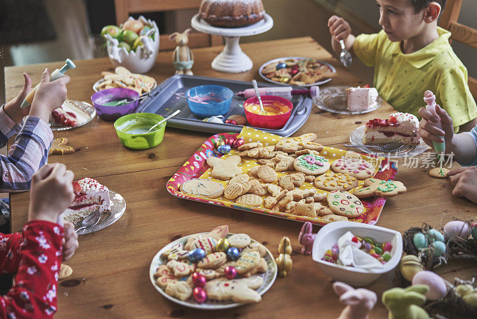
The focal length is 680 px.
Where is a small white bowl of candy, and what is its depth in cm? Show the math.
Location: (356, 251)
Opposite edges: (313, 250), (401, 252)
Size in the image = sqrt((401 - 313)^2 + (252 - 250)^2) = 88 px
Physical size: about 16.2 cm
Distance = focal length * physical size / size in the image = 680 * 16.2 / 88 = 125.2 cm
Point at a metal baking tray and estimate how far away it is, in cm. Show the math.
Location: (194, 123)
Opposite edges: (145, 99), (308, 114)
Size in the image = sqrt((308 - 145)^2 + (114 - 99)^2) = 164 px
Physical size: about 45.5 cm
Distance = focal length * physical size / size in the image = 680 * 45.5 / 164 = 188.7 cm
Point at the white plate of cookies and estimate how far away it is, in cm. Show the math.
Location: (213, 269)
Opposite edges: (149, 270), (276, 268)
Size in the image = sqrt((276 - 149)^2 + (270 - 268)^2) = 127 px
Physical size: about 23.2 cm
Distance = focal length * physical size / size in the image = 680 * 23.2 / 127 = 124.2 cm
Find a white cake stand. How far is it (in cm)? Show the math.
Location: (232, 43)
Opposite edges: (192, 27), (271, 27)
Size in the image = 271 - 192 = 79 px
Physical size: about 25.0 cm
Distance = focal length * physical size / size in the image = 680 * 25.0 / 79 = 215.2 cm
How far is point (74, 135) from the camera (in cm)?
175.2
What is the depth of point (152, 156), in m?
1.652
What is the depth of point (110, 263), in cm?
129.7
